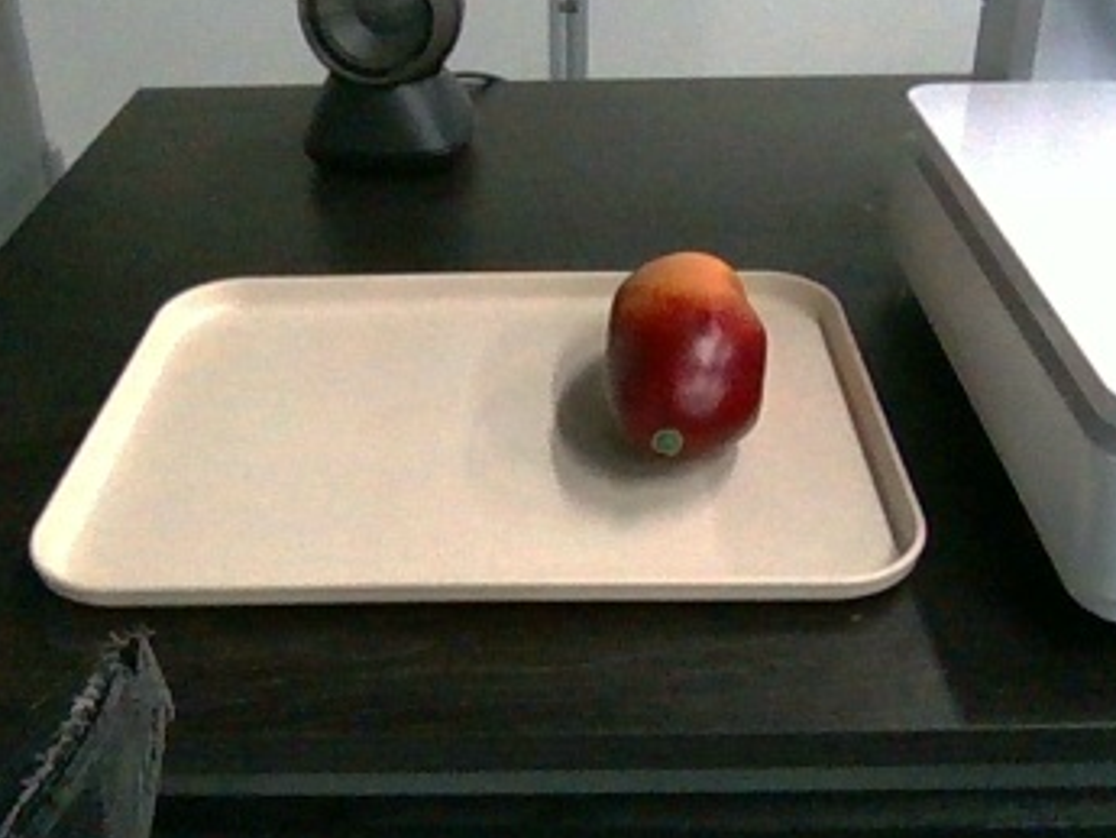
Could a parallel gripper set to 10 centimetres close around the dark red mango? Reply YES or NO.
YES

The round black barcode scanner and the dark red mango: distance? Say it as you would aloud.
Thirty-five centimetres

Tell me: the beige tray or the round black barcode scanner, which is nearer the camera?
The beige tray

